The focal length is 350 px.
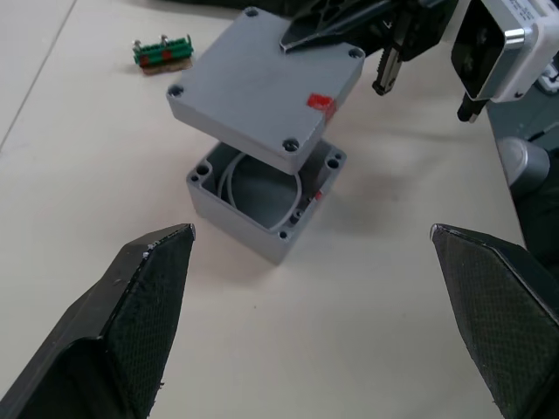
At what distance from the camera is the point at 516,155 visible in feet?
1.393

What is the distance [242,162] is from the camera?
24.1cm

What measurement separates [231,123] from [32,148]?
7.38 inches

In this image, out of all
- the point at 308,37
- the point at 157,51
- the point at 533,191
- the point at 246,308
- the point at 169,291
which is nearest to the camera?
the point at 169,291

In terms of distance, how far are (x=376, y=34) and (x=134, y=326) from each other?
0.631 ft

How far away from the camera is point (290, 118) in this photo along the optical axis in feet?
0.507

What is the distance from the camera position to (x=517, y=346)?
0.064 m

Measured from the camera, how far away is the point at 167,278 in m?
0.079

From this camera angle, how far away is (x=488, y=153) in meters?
0.295

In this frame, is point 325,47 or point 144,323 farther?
point 325,47

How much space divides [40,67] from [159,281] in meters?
0.307

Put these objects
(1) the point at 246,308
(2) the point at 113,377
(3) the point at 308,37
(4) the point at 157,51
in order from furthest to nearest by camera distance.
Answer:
(4) the point at 157,51 > (1) the point at 246,308 > (3) the point at 308,37 > (2) the point at 113,377

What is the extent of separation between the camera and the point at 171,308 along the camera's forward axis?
0.266 feet

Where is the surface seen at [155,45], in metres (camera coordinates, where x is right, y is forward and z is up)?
(-0.102, 0.280, 0.134)

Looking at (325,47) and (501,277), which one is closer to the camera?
(501,277)

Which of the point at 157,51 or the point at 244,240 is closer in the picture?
the point at 244,240

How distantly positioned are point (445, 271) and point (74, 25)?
373 mm

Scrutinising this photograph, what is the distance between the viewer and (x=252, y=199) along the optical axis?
0.237 m

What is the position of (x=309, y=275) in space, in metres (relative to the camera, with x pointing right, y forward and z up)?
(0.019, 0.224, -0.043)

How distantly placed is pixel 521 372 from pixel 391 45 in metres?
0.188

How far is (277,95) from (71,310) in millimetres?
126

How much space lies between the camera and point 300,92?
0.161 metres

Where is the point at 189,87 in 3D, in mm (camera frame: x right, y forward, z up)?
(-42, 161, 57)
